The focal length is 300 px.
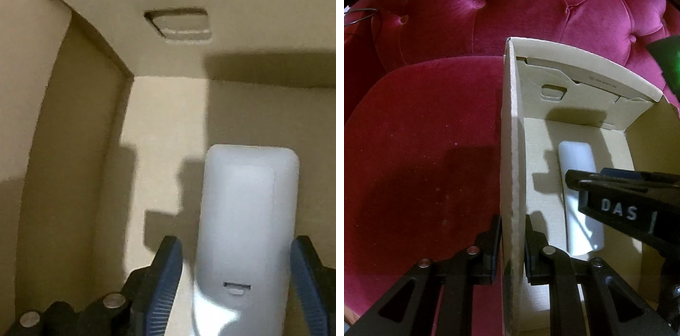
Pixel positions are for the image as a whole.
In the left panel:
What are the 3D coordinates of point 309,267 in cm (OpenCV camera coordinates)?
(4.5, 3.3, 8.6)

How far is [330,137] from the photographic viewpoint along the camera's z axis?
5.33 inches

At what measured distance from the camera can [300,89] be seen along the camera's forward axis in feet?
0.478

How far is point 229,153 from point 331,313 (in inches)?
3.49

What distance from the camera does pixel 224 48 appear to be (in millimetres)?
133

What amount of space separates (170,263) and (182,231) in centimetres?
5.0

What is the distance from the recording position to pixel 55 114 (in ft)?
0.422

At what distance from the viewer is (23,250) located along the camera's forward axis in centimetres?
11.5

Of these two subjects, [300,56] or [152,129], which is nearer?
[300,56]

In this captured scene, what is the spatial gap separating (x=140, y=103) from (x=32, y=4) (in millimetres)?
94

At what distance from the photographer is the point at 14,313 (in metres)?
0.105

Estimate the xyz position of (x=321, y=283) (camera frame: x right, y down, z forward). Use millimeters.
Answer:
(45, 36, 76)

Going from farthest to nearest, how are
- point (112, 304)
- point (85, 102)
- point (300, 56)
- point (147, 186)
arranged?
point (147, 186) → point (85, 102) → point (300, 56) → point (112, 304)

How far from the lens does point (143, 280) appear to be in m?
0.094

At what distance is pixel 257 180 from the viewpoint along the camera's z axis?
0.130m

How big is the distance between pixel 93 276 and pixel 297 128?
147 millimetres

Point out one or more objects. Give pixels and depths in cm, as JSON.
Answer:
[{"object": "white remote", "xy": [247, 218], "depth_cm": 12.9}]

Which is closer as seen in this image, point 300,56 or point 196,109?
point 300,56
